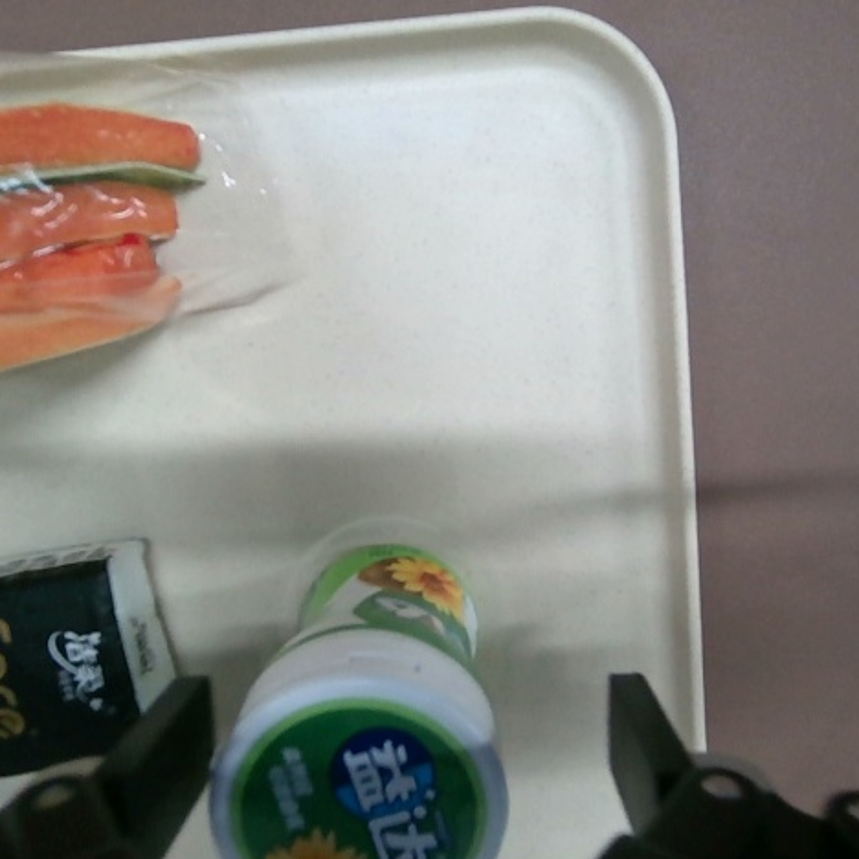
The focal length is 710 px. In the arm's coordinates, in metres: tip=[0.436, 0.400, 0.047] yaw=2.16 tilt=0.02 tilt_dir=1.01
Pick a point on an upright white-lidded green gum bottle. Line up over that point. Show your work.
Upright white-lidded green gum bottle: pixel (366, 753)
Going straight down, the gripper lands at: (417, 684)
Gap right in the image ≈ -0.007 m
Gap up in the image ≈ 0.004 m
Image right, in the arm's axes = (cos(yaw), sin(yaw)) = (cos(2.16), sin(2.16)) = (-0.556, 0.831)
Image up, in the arm's axes = (-sin(yaw), cos(yaw)) = (-0.831, -0.556)
Move = gap right × image right + gap up × image up = -0.007 × (-0.556, 0.831) + 0.004 × (-0.831, -0.556) = (0.001, -0.008) m
Goal = tip + move = (0.436, 0.400) + (0.001, -0.008) = (0.437, 0.392) m
Length of the move = √(0.001² + (-0.008)²) = 0.008 m
Lined up before the move (within 0.02 m)? 0.008 < 0.02, so yes
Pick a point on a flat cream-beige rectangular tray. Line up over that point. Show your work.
Flat cream-beige rectangular tray: pixel (601, 221)
Going straight down, the gripper lands at: (417, 684)
Gap right in the image ≈ 0.050 m
Gap up in the image ≈ 0.105 m
Image right, in the arm's axes = (cos(yaw), sin(yaw)) = (cos(2.16), sin(2.16)) = (-0.556, 0.831)
Image up, in the arm's axes = (-sin(yaw), cos(yaw)) = (-0.831, -0.556)
Move = gap right × image right + gap up × image up = 0.050 × (-0.556, 0.831) + 0.105 × (-0.831, -0.556) = (-0.115, -0.017) m
Goal = tip + move = (0.436, 0.400) + (-0.115, -0.017) = (0.321, 0.383) m
Length of the move = √((-0.115)² + (-0.017)²) = 0.116 m
Lined up before the move (within 0.02 m)? 0.116 ≥ 0.02, so no
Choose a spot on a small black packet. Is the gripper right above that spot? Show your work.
Small black packet: pixel (4, 661)
Going straight down, the gripper lands at: (417, 684)
Gap right in the image ≈ -0.104 m
Gap up in the image ≈ -0.001 m
Image right, in the arm's axes = (cos(yaw), sin(yaw)) = (cos(2.16), sin(2.16)) = (-0.556, 0.831)
Image up, in the arm's axes = (-sin(yaw), cos(yaw)) = (-0.831, -0.556)
Move = gap right × image right + gap up × image up = -0.104 × (-0.556, 0.831) + (-0.001) × (-0.831, -0.556) = (0.059, -0.086) m
Goal = tip + move = (0.436, 0.400) + (0.059, -0.086) = (0.495, 0.314) m
Length of the move = √(0.059² + (-0.086)²) = 0.104 m
Lined up (within 0.02 m)? 0.104 ≥ 0.02, so no
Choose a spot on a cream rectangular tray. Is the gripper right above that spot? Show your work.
Cream rectangular tray: pixel (472, 331)
Going straight down, the gripper lands at: (417, 684)
Gap right in the image ≈ 0.015 m
Gap up in the image ≈ 0.077 m
Image right, in the arm's axes = (cos(yaw), sin(yaw)) = (cos(2.16), sin(2.16)) = (-0.556, 0.831)
Image up, in the arm's axes = (-sin(yaw), cos(yaw)) = (-0.831, -0.556)
Move = gap right × image right + gap up × image up = 0.015 × (-0.556, 0.831) + 0.077 × (-0.831, -0.556) = (-0.072, -0.030) m
Goal = tip + move = (0.436, 0.400) + (-0.072, -0.030) = (0.364, 0.370) m
Length of the move = √((-0.072)² + (-0.030)²) = 0.078 m
Lined up (within 0.02 m)? 0.078 ≥ 0.02, so no
